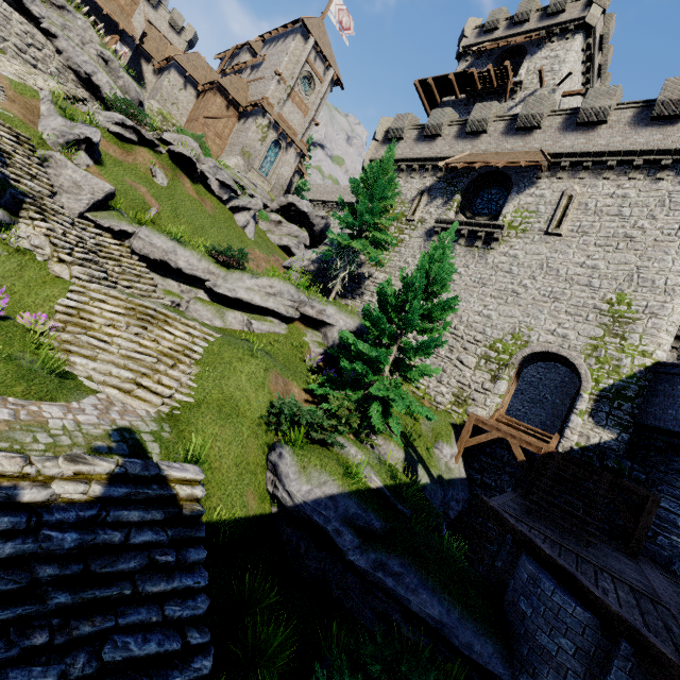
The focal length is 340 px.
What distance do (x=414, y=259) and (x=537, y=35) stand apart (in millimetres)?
23235

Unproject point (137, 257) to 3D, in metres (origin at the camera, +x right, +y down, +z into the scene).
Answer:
(-8.20, -3.34, 13.78)

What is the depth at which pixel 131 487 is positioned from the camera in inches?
210

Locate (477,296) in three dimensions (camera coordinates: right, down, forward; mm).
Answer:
(7455, -2332, 18422)

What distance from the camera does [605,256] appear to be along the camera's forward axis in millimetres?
15648

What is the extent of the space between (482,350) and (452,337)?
66.1 inches

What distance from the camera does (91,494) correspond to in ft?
16.1

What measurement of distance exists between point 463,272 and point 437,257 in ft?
28.7

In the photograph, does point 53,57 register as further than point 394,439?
Yes

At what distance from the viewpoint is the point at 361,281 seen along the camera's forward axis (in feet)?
73.8

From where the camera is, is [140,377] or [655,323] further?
[655,323]

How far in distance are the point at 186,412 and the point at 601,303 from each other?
1726 centimetres

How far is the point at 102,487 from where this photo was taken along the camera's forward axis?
16.4 ft

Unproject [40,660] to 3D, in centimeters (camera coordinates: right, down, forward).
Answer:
(-320, 343, 364)

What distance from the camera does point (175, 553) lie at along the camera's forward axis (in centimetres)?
516

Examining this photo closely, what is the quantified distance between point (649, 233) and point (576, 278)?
10.7ft

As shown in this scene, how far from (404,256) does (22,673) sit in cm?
2168

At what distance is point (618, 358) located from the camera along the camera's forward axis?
14.3 metres

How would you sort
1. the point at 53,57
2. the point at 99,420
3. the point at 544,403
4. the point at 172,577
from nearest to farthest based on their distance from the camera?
the point at 172,577 → the point at 99,420 → the point at 53,57 → the point at 544,403

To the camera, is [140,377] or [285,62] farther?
[285,62]

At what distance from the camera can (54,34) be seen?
19359 mm

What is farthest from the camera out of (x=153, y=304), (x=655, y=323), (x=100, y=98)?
(x=100, y=98)

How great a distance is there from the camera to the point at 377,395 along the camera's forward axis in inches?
427
